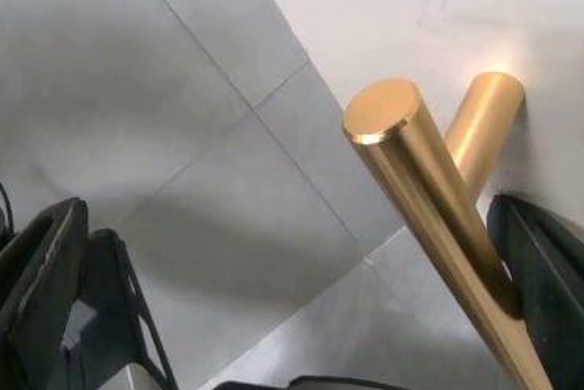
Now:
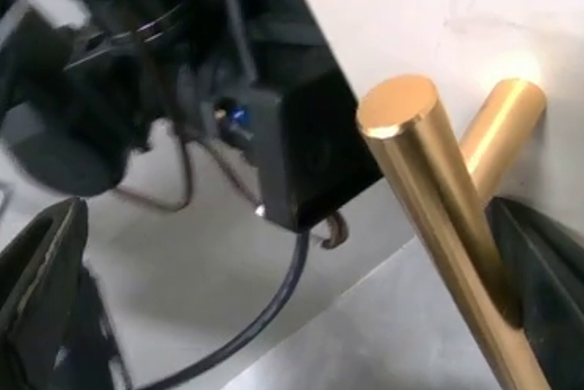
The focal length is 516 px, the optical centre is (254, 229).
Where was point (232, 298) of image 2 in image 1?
[264, 257]
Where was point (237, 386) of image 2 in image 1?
[268, 343]
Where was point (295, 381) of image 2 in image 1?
[324, 338]
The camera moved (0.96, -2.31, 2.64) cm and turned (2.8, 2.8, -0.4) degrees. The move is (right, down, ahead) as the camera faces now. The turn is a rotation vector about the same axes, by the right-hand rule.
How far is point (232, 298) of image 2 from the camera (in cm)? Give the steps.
In image 1: (264, 257)
Lens distortion: small
With the camera's turn undone = (264, 257) rotated by (-2.8, -2.8, 0.4) degrees = (238, 282)
Shift in y = 282 - 298 = -16 px
Pixels from centre = 282 - 229 = 53 px
Depth = (focal length * move down - pixels from centre * move ahead) / shift = (516 * (-2.31) - 53 * 2.64) / (-16) = (-1191.96 - 139.92) / (-16) = -1331.88 / (-16) = 83.2 cm
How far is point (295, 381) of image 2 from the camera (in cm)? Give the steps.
In image 1: (324, 338)
Lens distortion: small
With the camera's turn undone = (324, 338) rotated by (-2.8, -2.8, 0.4) degrees = (298, 364)
Shift in y = 364 - 381 = -17 px
Pixels from centre = 364 - 229 = 135 px
Depth = (focal length * move down - pixels from centre * move ahead) / shift = (516 * (-2.31) - 135 * 2.64) / (-17) = (-1191.96 - 356.4) / (-17) = -1548.36 / (-17) = 91.1 cm
